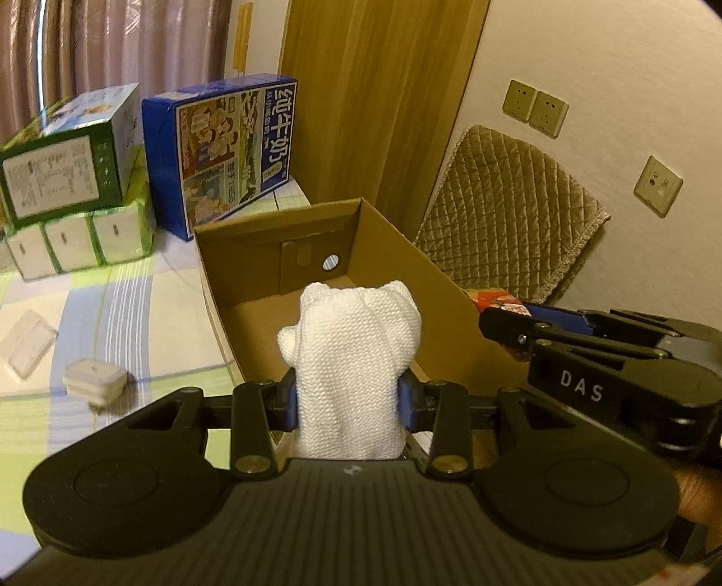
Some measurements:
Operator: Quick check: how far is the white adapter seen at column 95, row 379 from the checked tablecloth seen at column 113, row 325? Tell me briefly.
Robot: I'd say 0.123 meters.
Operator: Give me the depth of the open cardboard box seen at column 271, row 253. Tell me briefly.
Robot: Roughly 0.394 meters.
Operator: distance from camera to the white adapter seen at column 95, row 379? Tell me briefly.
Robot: 0.256 meters.
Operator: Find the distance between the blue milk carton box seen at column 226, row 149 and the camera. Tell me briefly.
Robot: Around 0.477 meters.
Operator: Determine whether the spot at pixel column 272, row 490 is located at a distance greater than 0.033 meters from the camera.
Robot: yes
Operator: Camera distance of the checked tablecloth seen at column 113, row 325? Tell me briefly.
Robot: The depth is 0.357 meters.
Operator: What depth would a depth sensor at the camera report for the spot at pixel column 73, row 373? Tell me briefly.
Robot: I'd say 0.247 meters.
